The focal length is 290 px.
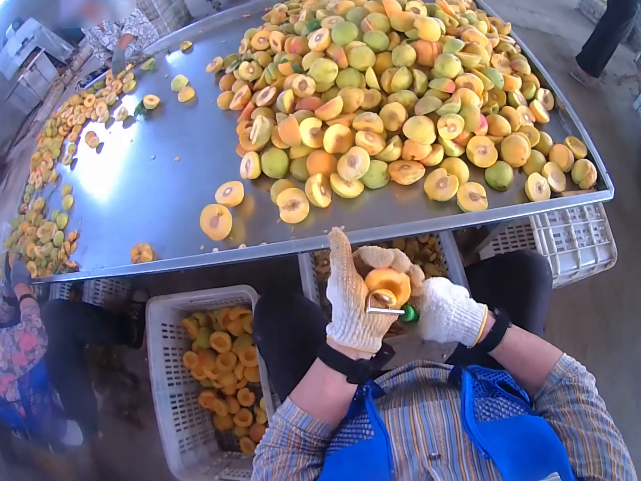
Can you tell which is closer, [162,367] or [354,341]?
[354,341]

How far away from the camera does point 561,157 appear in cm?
45.2

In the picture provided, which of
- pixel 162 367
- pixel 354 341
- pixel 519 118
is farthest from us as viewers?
pixel 162 367

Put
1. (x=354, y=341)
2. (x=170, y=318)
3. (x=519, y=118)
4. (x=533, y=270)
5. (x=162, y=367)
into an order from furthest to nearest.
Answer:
(x=170, y=318) → (x=162, y=367) → (x=519, y=118) → (x=533, y=270) → (x=354, y=341)

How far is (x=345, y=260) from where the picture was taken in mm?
335

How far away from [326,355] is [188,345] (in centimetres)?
69.2

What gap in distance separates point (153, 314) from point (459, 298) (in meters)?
0.76

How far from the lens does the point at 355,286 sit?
12.57 inches

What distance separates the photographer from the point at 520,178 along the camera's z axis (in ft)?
1.66

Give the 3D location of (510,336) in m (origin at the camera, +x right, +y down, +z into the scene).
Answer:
(0.244, 0.129, 0.304)

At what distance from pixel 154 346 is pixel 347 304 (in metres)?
0.65

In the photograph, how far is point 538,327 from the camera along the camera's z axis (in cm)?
37.8

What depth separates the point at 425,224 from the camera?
0.46 m

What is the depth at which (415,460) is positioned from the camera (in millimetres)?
210

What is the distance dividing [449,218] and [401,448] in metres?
0.36

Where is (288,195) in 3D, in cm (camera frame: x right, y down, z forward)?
(-5.9, -8.2, 53.2)

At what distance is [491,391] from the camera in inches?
10.82

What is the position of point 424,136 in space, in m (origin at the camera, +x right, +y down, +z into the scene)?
(0.193, -0.195, 0.492)

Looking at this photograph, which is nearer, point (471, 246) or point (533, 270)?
point (533, 270)

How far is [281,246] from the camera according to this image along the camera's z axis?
48.9 centimetres

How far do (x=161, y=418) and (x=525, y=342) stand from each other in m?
0.84

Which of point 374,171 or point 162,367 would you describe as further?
point 162,367

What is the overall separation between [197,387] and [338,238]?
78.4cm
